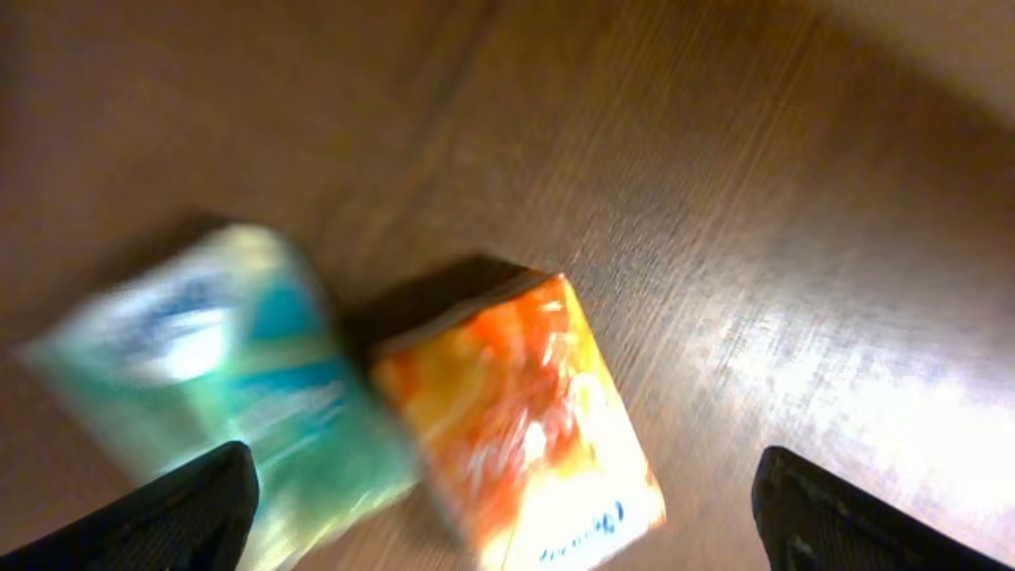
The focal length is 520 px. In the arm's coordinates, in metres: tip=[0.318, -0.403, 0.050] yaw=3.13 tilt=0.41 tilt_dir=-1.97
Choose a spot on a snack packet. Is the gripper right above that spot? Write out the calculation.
Snack packet: at (495, 381)
Where the gripper would land: (482, 420)
Offset right in the image ≈ 0.003 m
Offset up in the image ≈ 0.010 m
Image right, in the arm's axes = (cos(yaw), sin(yaw)) = (cos(3.13), sin(3.13)) = (-1.000, 0.012)
Image up, in the arm's axes = (-sin(yaw), cos(yaw)) = (-0.012, -1.000)
Move = offset right × image right + offset up × image up = 0.003 × (-1.000, 0.012) + 0.010 × (-0.012, -1.000) = (-0.003, -0.010) m
Goal = tip + move = (0.318, -0.403) + (-0.003, -0.010) = (0.315, -0.413) m
Length of the move = √((-0.003)² + (-0.010)²) = 0.010 m
Lined up (within 0.02 m)? 0.010 < 0.02, so yes
